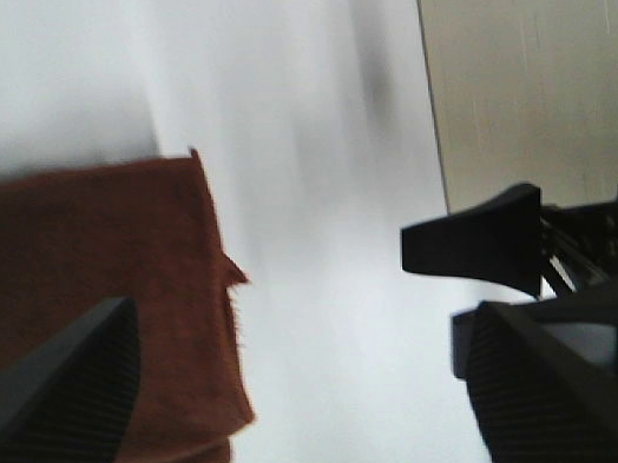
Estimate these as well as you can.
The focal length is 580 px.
**Question:** Next: the surface at (294, 324) or the surface at (223, 342), which is closer to the camera?
**Answer:** surface at (223, 342)

**Question:** ok so the surface at (13, 120) and the surface at (457, 428), which one is further away from the camera in this shot
**Answer:** surface at (457, 428)

**Question:** Estimate, in the real 3D scene, the distance from the surface at (418, 333) to the surface at (223, 342). [inches]
**Answer:** 8.3

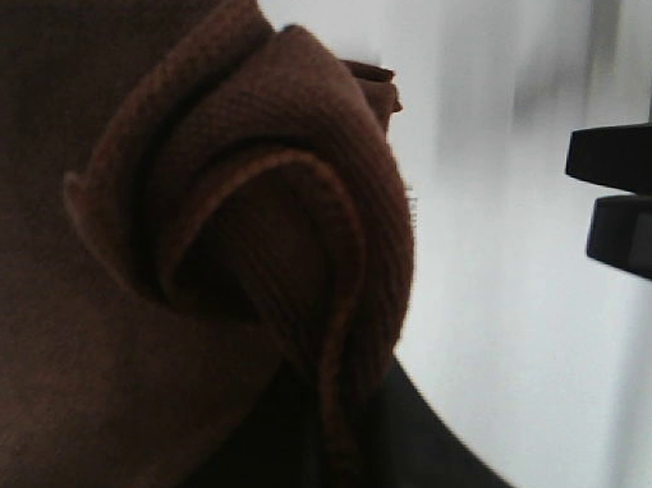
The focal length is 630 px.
**Question:** Next: the surface at (651, 332) or the surface at (249, 459), which is closer to the camera?
**Answer:** surface at (249, 459)

**Question:** ok so the surface at (59, 159) and the surface at (547, 67), which one is further away from the camera in this shot
**Answer:** surface at (547, 67)

**Question:** Estimate, in the real 3D scene, the distance from the surface at (505, 368) to the surface at (547, 67). [inches]
**Answer:** 6.9

